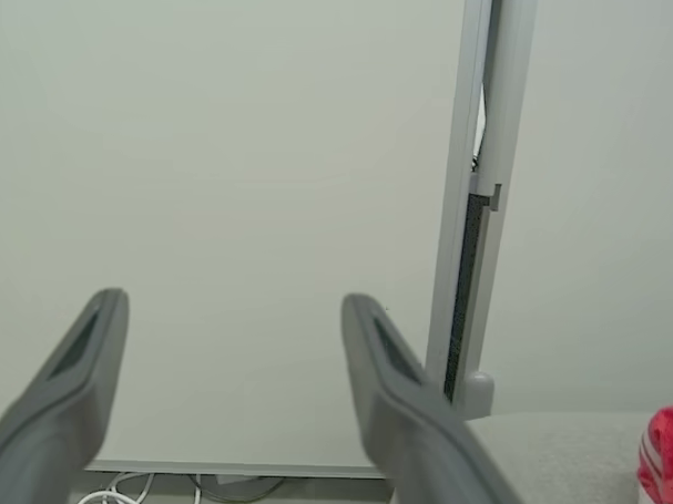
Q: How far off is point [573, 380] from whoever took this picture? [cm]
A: 80.3 cm
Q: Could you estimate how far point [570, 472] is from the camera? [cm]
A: 40.7 cm
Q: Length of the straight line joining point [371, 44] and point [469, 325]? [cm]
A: 38.1 cm
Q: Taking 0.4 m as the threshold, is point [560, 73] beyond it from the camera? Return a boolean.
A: true
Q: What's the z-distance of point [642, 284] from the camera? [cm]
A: 76.6 cm
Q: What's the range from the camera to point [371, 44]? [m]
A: 0.644 m
